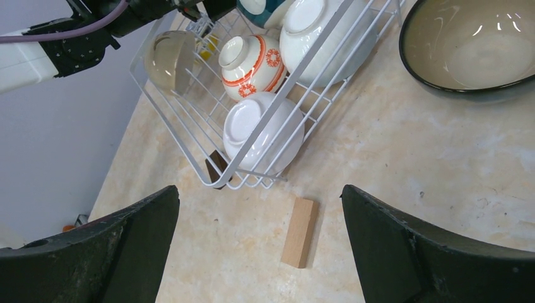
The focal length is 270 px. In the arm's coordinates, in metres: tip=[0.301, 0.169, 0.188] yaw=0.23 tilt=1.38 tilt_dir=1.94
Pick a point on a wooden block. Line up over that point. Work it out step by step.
Wooden block: at (299, 233)
Spot straight below the gripper: (368, 236)
Offset right in the picture: about -0.071 m
Offset up in the picture: about 0.008 m
Picture right, in the arm's axes = (cos(yaw), sin(yaw)) = (cos(0.23), sin(0.23)) = (0.974, 0.228)
Picture up, in the arm's axes = (-sin(yaw), cos(yaw)) = (-0.228, 0.974)
Move = offset right * picture right + offset up * picture up = -0.071 * (0.974, 0.228) + 0.008 * (-0.228, 0.974) = (-0.071, -0.008) m
Goal = tip + move = (0.301, 0.169) + (-0.071, -0.008) = (0.230, 0.161) m
Length of the move = sqrt((-0.071)^2 + (-0.008)^2) = 0.071 m
Lined up already (within 0.02 m)? 0.071 >= 0.02, so no
